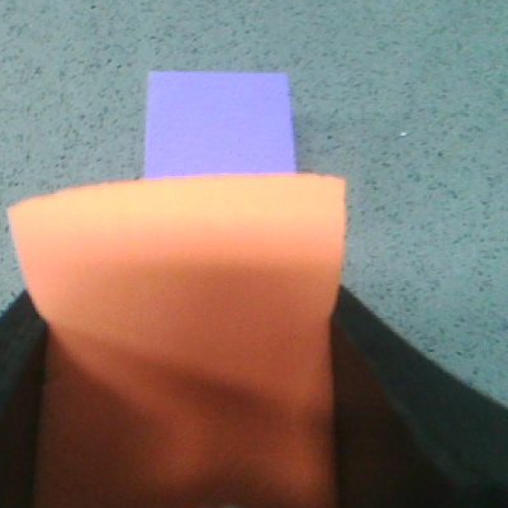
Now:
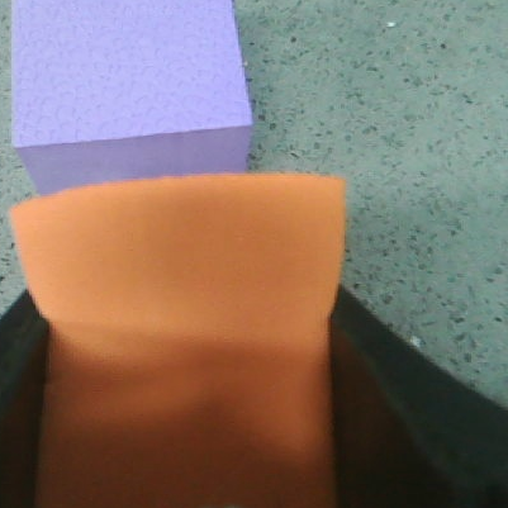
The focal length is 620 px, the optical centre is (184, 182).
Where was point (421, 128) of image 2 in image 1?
[417, 212]
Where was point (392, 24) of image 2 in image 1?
[403, 134]
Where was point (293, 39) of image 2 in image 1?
[329, 137]
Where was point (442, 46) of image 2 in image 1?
[439, 154]
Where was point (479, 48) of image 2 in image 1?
[467, 159]
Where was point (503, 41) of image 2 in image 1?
[485, 155]
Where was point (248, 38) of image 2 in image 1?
[297, 132]
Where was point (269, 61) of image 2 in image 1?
[310, 150]
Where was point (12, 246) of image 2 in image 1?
hidden
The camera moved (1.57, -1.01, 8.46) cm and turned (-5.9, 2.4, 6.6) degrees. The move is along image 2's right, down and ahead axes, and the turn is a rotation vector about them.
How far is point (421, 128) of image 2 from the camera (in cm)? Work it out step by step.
Same point in image 1: (417, 212)
Lens distortion: small
With the camera's turn undone = (417, 212) rotated by (5.9, -2.4, -6.6) degrees = (387, 123)
Parallax in x = 387 - 421 = -34 px
Pixels from centre = 387 - 184 = 203 px
Depth = (focal length * move right - pixels from centre * move ahead) / parallax = (620 * 1.57 - 203 * 8.46) / (-34) = (973.4 - 1717.38) / (-34) = -743.98 / (-34) = 21.9 cm
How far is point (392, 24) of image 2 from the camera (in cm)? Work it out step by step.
Same point in image 1: (403, 134)
Lens distortion: small
With the camera's turn undone = (403, 134) rotated by (5.9, -2.4, -6.6) degrees = (367, 47)
Parallax in x = 367 - 392 = -25 px
Pixels from centre = 367 - 184 = 183 px
Depth = (focal length * move right - pixels from centre * move ahead) / parallax = (620 * 1.57 - 183 * 8.46) / (-25) = (973.4 - 1548.18) / (-25) = -574.78 / (-25) = 23.0 cm
